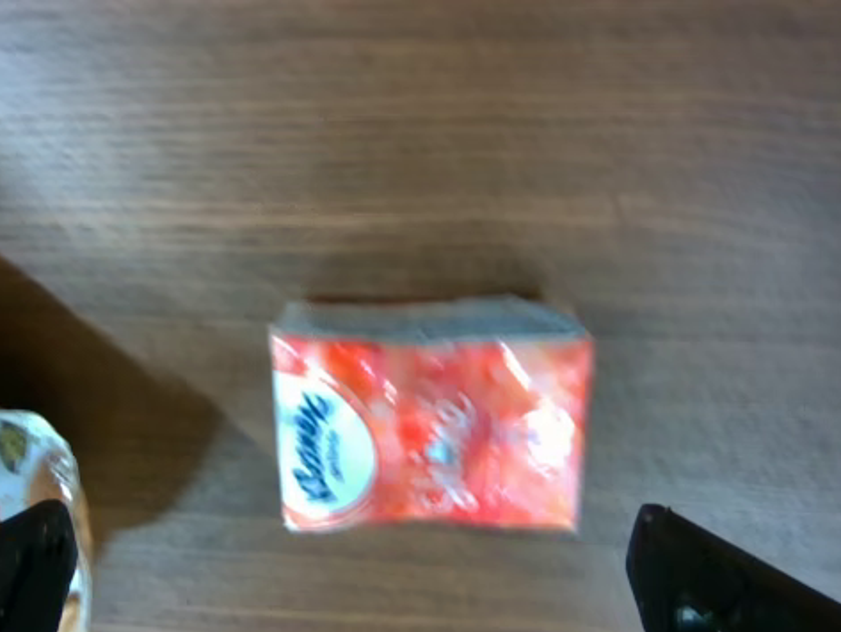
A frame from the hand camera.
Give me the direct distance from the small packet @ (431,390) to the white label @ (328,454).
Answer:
2.9 centimeters.
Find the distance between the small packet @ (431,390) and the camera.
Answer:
12.7 centimeters.
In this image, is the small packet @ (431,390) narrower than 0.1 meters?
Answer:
Yes.
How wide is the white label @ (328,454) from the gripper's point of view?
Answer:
2.3 centimeters.
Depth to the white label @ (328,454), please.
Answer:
13.3 centimeters.
